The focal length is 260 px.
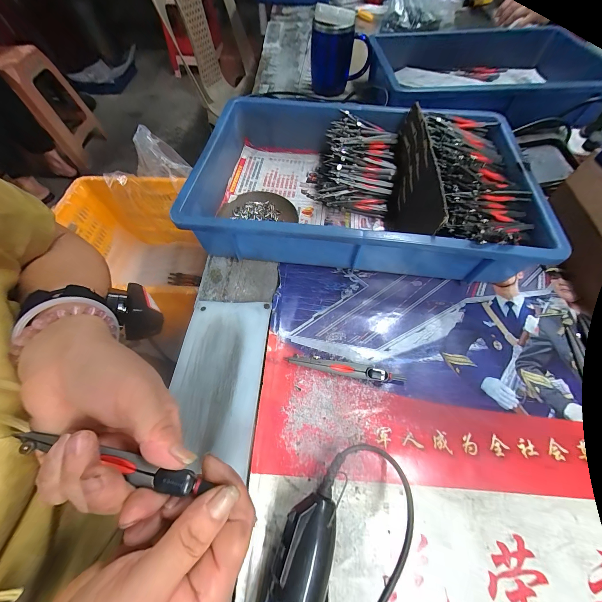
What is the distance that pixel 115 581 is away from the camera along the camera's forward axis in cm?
12.1

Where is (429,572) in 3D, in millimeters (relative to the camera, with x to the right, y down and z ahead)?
(104, 221, 208)

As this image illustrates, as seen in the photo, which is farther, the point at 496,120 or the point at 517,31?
the point at 517,31

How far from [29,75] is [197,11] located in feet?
3.393

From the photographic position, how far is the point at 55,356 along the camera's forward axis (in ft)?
0.552

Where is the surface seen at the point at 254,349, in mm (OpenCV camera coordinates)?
(-53, 54, 289)

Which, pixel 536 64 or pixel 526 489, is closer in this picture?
pixel 526 489

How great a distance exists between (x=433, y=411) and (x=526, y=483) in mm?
93

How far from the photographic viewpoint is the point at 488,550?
216 millimetres

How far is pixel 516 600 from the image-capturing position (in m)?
0.200

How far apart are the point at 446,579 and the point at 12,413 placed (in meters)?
0.347

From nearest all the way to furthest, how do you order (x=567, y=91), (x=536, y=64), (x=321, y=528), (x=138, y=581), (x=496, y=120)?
1. (x=138, y=581)
2. (x=321, y=528)
3. (x=496, y=120)
4. (x=567, y=91)
5. (x=536, y=64)

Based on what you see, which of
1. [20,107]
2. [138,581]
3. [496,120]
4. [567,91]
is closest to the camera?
[138,581]

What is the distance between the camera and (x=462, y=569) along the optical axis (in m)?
0.209

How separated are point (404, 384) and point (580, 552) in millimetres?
181

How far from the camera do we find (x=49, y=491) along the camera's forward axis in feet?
0.449

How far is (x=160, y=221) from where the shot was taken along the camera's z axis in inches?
31.07

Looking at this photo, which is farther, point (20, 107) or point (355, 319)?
point (20, 107)

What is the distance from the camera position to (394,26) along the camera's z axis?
32.45 inches

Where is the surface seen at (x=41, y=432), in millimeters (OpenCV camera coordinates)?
(-160, 81, 159)

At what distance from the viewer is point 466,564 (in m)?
0.211

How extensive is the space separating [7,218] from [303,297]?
0.284m

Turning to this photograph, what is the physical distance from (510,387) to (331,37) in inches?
28.67
